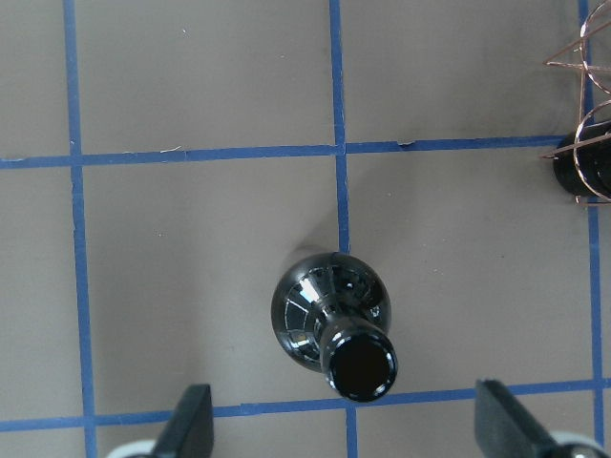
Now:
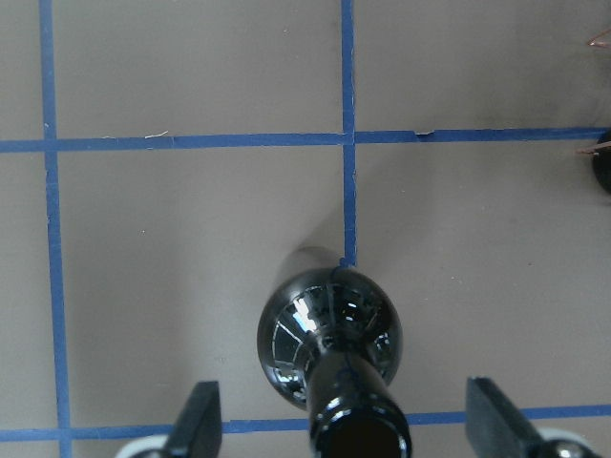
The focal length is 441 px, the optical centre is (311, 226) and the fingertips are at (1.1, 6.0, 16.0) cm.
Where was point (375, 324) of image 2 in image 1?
[369, 298]
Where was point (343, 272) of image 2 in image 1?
[340, 256]
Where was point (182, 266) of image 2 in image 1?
[196, 266]
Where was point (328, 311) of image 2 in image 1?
[330, 284]
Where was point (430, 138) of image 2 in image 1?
[411, 148]
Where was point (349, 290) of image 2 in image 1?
[347, 270]
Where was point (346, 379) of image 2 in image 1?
[346, 321]
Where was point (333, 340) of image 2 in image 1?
[335, 306]
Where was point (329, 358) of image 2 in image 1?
[334, 321]
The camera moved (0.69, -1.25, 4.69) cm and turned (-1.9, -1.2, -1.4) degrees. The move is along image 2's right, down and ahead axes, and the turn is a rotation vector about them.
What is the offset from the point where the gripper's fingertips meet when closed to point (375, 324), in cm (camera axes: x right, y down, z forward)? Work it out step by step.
Match in image 1: (369, 298)
Lens distortion: small
Without the rotation = (369, 298) rotated by (1.9, 1.2, 1.4) degrees = (377, 285)
Shift in y = 285 - 324 = -39 px
Pixels from centre = 285 - 226 = 59 px
Depth = (focal length · move down - pixels from centre · move ahead) / shift = (441 · (-1.25) - 59 · 4.69) / (-39) = (-551.25 - 276.71) / (-39) = -827.96 / (-39) = 21.2 cm
Right of the camera = (x - centre x) · depth / focal length = (375 - 311) · 21.2 / 441 = 3.1 cm
Down from the camera = (y - centre y) · depth / focal length = (324 - 226) · 21.2 / 441 = 4.7 cm
Offset = (right, down, depth) - fingertips = (3.1, 4.7, 21.2) - (1.1, 6.0, 16.0) = (2.0, -1.3, 5.2) cm
Is that point where the fingertips would close? no
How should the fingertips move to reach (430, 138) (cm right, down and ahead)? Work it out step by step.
Match in image 1: (411, 148)
Lens distortion: small
Without the rotation = (411, 148) rotated by (1.9, 1.2, 1.4) degrees = (424, 135)
Shift in x = 424 - 430 = -6 px, too small to triangulate
Depth ≈ 36.4 cm
Right of the camera = (x - centre x) · depth / focal length = (430 - 311) · 36.4 / 441 = 9.8 cm
Down from the camera = (y - centre y) · depth / focal length = (138 - 226) · 36.4 / 441 = -7.3 cm
Offset = (right, down, depth) - fingertips = (9.8, -7.3, 36.4) - (1.1, 6.0, 16.0) = (8.7, -13.3, 20.4) cm
Is that point where the fingertips would close? no
